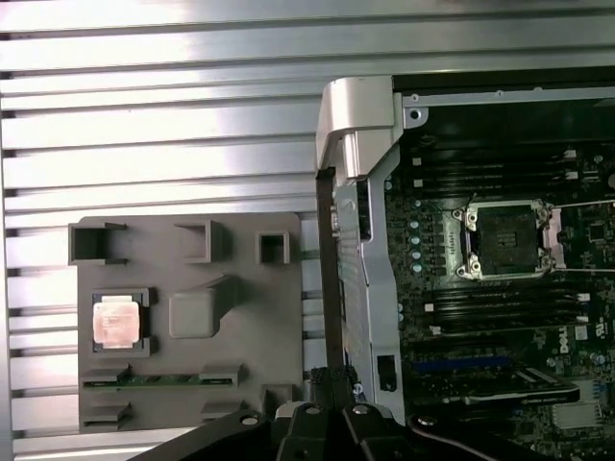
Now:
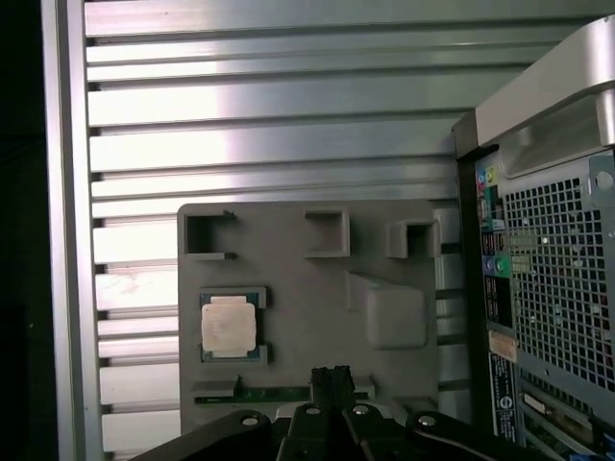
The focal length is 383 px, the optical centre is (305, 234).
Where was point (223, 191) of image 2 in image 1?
[119, 205]
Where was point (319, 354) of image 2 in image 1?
[198, 347]
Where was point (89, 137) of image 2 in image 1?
[3, 158]
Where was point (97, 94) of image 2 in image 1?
[12, 121]
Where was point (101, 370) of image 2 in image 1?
[12, 360]
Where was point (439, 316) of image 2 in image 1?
[306, 314]
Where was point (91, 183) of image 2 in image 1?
[5, 199]
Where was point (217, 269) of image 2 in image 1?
[111, 272]
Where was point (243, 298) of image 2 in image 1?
[129, 297]
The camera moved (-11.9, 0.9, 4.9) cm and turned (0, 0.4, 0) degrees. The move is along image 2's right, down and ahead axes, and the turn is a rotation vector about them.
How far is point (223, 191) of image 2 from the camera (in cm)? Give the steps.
Match in image 1: (119, 205)
Lens distortion: small
Without the rotation = (119, 205) rotated by (0, -0.4, 0) degrees = (116, 205)
Shift in x = 116 − 223 = -107 px
Pixels from centre = 116 − 305 = -189 px
Depth = (focal length × move right − pixels from centre × move ahead) / shift = (383 × (-11.9) − (-189) × 4.9) / (-107) = (-4557.7 − (-926.1)) / (-107) = -3631.6 / (-107) = 33.9 cm
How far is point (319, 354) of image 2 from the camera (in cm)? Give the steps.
Match in image 1: (198, 347)
Lens distortion: small
Without the rotation = (198, 347) rotated by (0, -0.4, 0) degrees = (195, 347)
Shift in x = 195 − 319 = -124 px
Pixels from centre = 195 − 305 = -110 px
Depth = (focal length × move right − pixels from centre × move ahead) / shift = (383 × (-11.9) − (-110) × 4.9) / (-124) = (-4557.7 − (-539)) / (-124) = -4018.7 / (-124) = 32.4 cm
